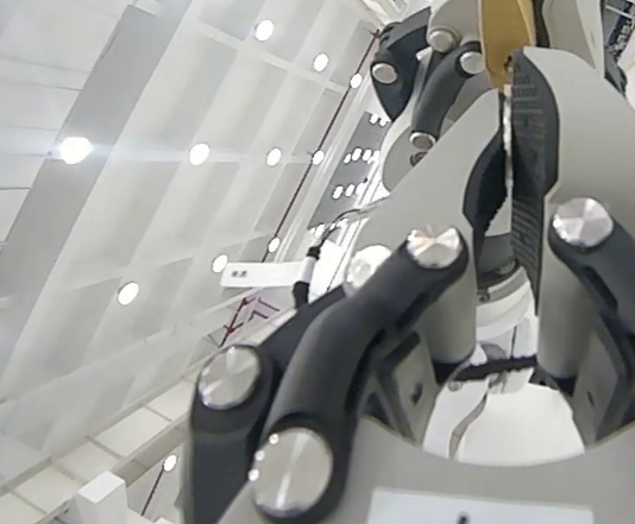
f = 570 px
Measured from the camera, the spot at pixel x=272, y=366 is 10.0 centimetres away.
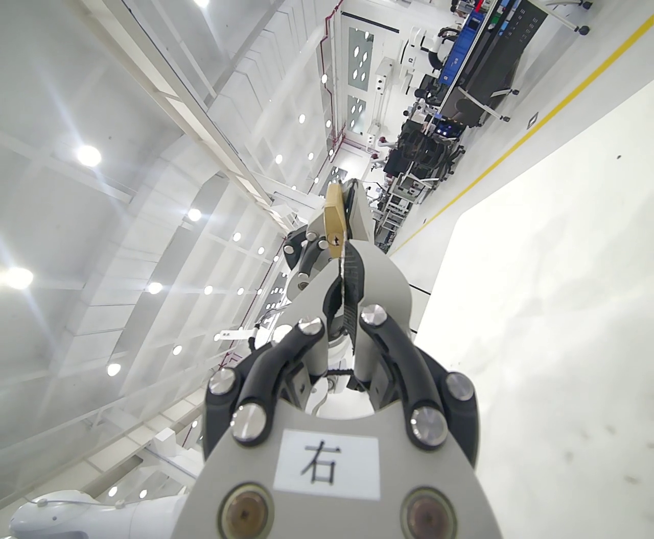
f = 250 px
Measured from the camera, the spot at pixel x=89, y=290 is 342.8 centimetres away.
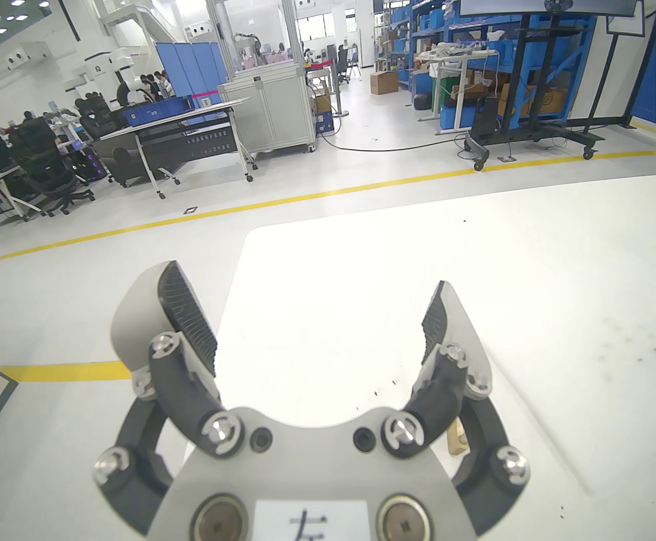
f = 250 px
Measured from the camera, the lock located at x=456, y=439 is 20.5 centimetres away.
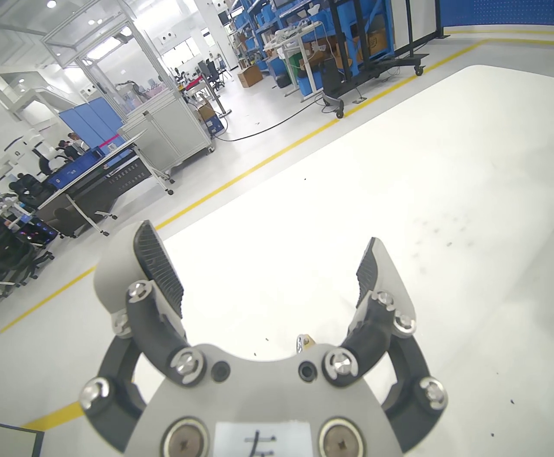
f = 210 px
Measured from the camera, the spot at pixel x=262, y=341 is 27.4 centimetres away.
